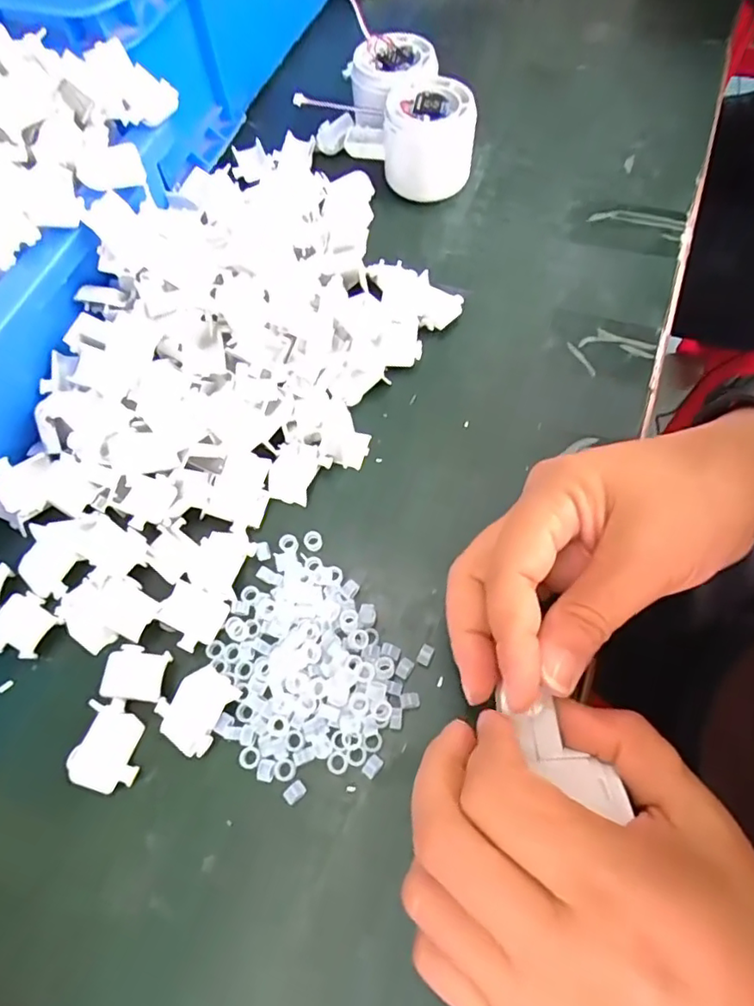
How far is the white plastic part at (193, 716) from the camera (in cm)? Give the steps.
Edge pixels: (229, 680), (170, 742)
Actual size: about 3.8 cm
Size in the image = sqrt((229 - 170)^2 + (742 - 680)^2) = 86 px
Focal length: about 560 px
Depth = focal length * actual size / size in the image = 560 * 3.8 / 86 = 24.7 cm
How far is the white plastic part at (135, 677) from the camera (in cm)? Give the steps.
Edge pixels: (104, 669), (162, 680)
Actual size: about 2.7 cm
Size in the image = sqrt((162 - 104)^2 + (680 - 669)^2) = 59 px
Depth = focal length * actual size / size in the image = 560 * 2.7 / 59 = 25.6 cm
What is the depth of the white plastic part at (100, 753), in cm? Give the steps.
Edge pixels: (124, 702), (71, 783)
Actual size: about 4.1 cm
Size in the image = sqrt((124 - 71)^2 + (783 - 702)^2) = 97 px
Depth = focal length * actual size / size in the image = 560 * 4.1 / 97 = 23.7 cm
